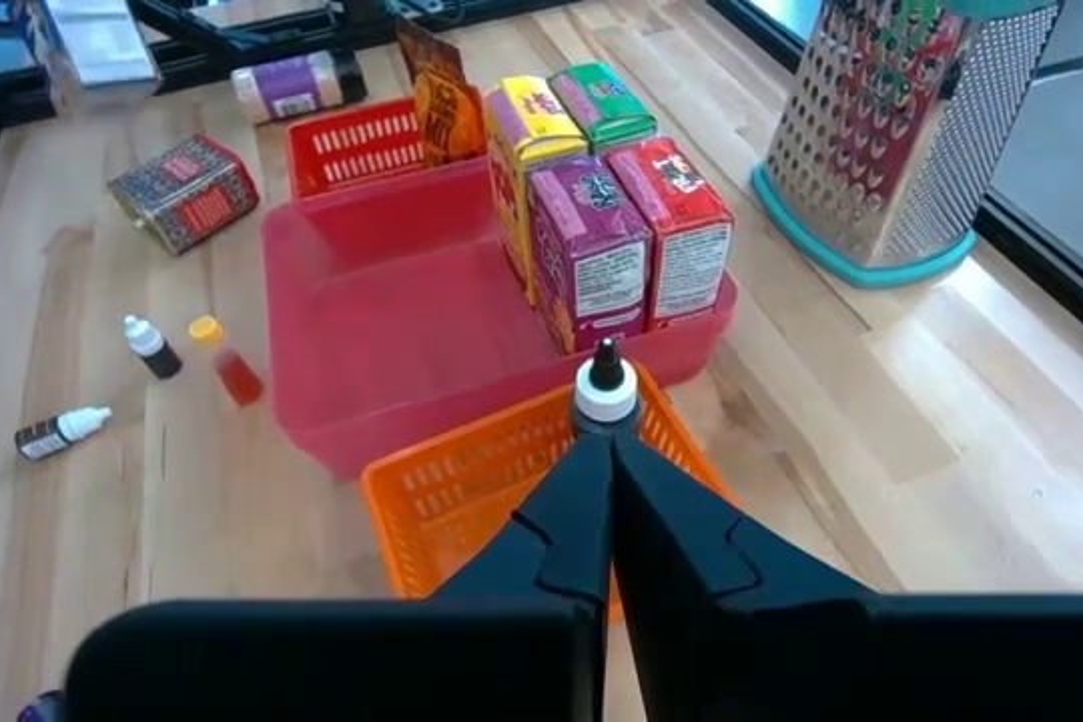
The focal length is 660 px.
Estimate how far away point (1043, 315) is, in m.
0.425
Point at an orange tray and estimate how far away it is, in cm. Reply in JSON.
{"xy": [448, 488], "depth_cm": 34.4}
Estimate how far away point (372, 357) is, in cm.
42.9
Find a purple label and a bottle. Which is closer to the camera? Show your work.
Purple label: pixel (283, 79), depth ≈ 57.9 cm
Bottle: pixel (243, 382), depth ≈ 40.1 cm
Depths: 40.1 < 57.9
Closer: bottle
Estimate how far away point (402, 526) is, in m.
0.323
